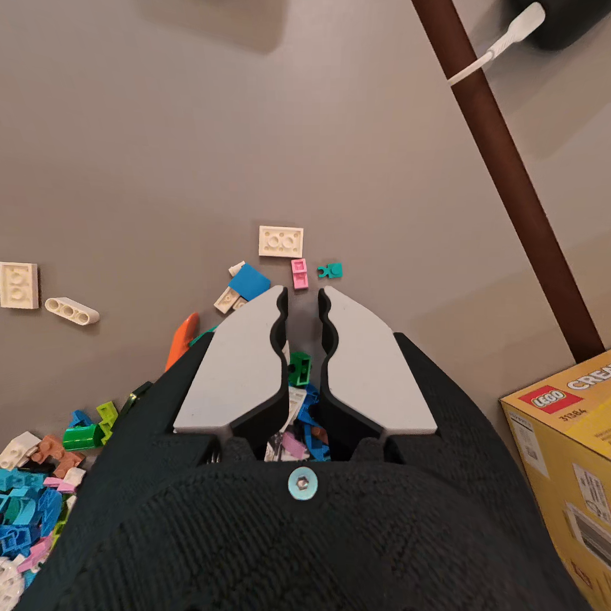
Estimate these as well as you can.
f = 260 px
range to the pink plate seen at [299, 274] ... 5.8 in
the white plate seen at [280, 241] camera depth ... 5.6 in
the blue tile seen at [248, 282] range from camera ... 5.5 in
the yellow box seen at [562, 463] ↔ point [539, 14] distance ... 9.0 in
